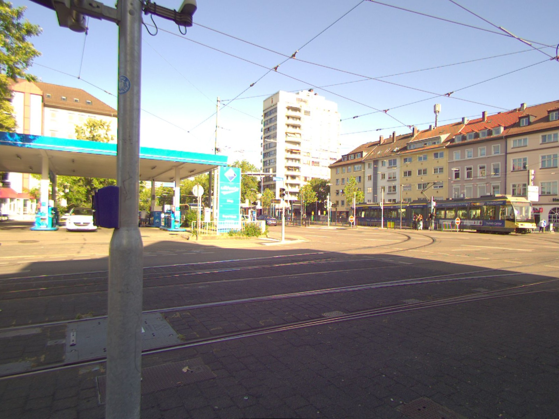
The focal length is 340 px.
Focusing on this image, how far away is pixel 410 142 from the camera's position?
71357 mm

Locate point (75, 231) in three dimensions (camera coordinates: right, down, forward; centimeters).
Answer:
(-1151, 119, 1933)

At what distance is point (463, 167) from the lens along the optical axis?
61.1 meters

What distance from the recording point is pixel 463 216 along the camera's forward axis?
1377 inches

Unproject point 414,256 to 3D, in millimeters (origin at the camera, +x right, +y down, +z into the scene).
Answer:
(4362, 1472, 11188)

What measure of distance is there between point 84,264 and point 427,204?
131 ft

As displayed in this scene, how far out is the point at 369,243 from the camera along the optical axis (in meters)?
15.9

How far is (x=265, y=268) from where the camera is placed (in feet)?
26.9

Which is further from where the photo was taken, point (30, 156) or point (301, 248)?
point (30, 156)

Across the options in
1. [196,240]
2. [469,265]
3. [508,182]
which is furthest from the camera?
[508,182]

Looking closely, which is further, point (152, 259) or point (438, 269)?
point (152, 259)

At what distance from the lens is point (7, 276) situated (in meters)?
6.89

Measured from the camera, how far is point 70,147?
1939 centimetres

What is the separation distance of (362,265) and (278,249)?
450cm

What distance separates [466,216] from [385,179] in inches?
1661

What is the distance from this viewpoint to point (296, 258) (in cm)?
1031

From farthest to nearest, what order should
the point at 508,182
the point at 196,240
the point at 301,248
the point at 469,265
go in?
the point at 508,182, the point at 196,240, the point at 301,248, the point at 469,265

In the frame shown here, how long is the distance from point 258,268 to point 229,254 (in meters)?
3.14

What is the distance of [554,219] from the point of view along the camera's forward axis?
4952 centimetres

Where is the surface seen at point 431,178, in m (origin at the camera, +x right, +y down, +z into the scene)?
(29.14, -5.72, 66.37)

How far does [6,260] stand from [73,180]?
130 ft

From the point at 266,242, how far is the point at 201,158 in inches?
364

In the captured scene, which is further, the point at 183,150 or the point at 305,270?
the point at 183,150
